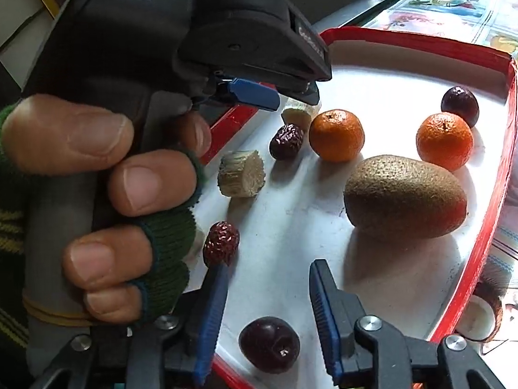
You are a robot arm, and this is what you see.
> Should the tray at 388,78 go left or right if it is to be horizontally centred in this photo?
left
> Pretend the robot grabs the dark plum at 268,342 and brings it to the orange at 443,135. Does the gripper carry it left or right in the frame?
right
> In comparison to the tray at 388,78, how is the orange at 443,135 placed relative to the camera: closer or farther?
closer
